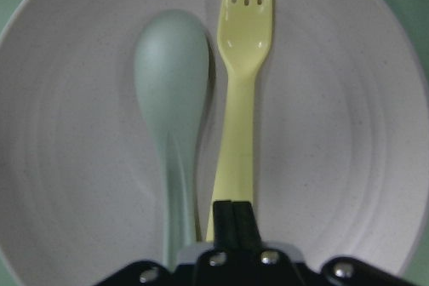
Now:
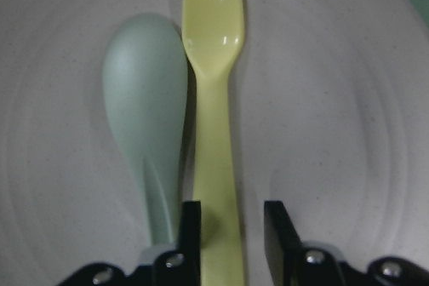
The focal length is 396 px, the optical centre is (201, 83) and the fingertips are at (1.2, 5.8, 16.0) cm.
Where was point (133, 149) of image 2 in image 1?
[158, 124]
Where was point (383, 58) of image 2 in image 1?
[375, 71]
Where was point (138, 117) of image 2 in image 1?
[162, 97]
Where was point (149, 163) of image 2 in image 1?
[172, 138]
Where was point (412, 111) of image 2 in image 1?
[393, 118]
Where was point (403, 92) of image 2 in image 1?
[388, 101]
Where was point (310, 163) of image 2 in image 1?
[303, 154]
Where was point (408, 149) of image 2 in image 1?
[387, 150]
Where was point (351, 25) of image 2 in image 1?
[352, 40]
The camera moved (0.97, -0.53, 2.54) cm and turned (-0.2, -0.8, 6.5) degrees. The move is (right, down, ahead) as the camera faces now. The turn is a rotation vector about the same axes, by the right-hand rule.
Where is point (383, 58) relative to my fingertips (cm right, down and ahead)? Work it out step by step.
In image 1: (375, 71)
Lens distortion: small
Without the rotation = (375, 71) rotated by (0.2, 0.8, -6.5) degrees = (379, 49)
Disparity in y = 49 - 58 = -9 px, too small to triangulate
Depth by eye ≈ 15.0 cm
Right of the camera = (x - centre x) · depth / focal length = (383 - 201) · 15.0 / 396 = 6.9 cm
Down from the camera = (y - centre y) · depth / focal length = (58 - 83) · 15.0 / 396 = -0.9 cm
Offset = (right, down, depth) - fingertips = (6.9, -0.9, 15.0) - (1.2, 5.8, 16.0) = (5.7, -6.7, -1.0) cm
If I closed now, would that point be between the fingertips? no
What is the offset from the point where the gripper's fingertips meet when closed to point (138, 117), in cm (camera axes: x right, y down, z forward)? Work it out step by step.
In image 1: (162, 97)
Lens distortion: small
Without the rotation = (162, 97) rotated by (0.2, 0.8, -6.5) degrees = (169, 100)
Disparity in x = 169 - 138 = 31 px
Pixels from centre = 169 - 201 = -32 px
Depth = (focal length · move right - pixels from centre · move ahead) / disparity = (396 · 0.97 - (-32) · 2.54) / 31 = (384.12 - (-81.28)) / 31 = 465.4 / 31 = 15.0 cm
Right of the camera = (x - centre x) · depth / focal length = (138 - 201) · 15.0 / 396 = -2.4 cm
Down from the camera = (y - centre y) · depth / focal length = (117 - 83) · 15.0 / 396 = 1.3 cm
Offset = (right, down, depth) - fingertips = (-2.4, 1.3, 15.0) - (1.2, 5.8, 16.0) = (-3.6, -4.5, -1.0) cm
If I closed now, would that point be between the fingertips? no
